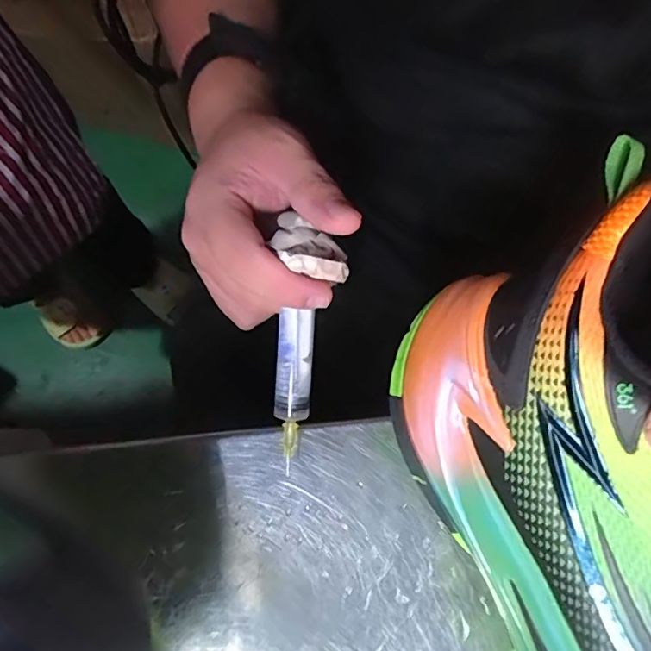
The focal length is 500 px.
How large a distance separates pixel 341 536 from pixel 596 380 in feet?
0.49

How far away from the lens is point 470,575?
0.812 feet

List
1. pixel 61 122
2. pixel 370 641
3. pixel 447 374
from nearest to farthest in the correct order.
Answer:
pixel 447 374
pixel 370 641
pixel 61 122

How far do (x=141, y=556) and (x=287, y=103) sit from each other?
0.28 metres

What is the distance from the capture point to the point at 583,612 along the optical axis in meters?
0.17

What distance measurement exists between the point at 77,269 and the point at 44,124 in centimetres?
45.8

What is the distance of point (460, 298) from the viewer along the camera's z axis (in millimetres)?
203

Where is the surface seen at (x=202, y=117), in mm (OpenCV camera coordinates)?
(-69, -116, 277)

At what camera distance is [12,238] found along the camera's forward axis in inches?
22.47

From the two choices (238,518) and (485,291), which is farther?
(238,518)

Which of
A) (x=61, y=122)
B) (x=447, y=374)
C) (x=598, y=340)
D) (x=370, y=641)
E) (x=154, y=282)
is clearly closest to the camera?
(x=598, y=340)

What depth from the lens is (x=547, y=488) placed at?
0.17 meters

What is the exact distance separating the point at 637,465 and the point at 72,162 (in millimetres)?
656

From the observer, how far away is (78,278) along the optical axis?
0.97m

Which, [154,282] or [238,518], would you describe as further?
[154,282]

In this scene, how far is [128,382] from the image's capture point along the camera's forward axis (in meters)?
1.03

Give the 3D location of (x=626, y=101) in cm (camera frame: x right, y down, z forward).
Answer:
(15.7, -11.7, 25.9)

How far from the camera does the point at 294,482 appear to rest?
256 millimetres

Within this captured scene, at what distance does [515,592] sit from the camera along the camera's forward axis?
0.18 m

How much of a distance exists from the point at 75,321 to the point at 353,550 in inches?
36.82

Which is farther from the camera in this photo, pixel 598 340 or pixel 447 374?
pixel 447 374

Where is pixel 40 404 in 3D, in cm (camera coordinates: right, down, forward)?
(-57.6, 16.0, 100.4)

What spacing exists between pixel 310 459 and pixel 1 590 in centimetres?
14.7
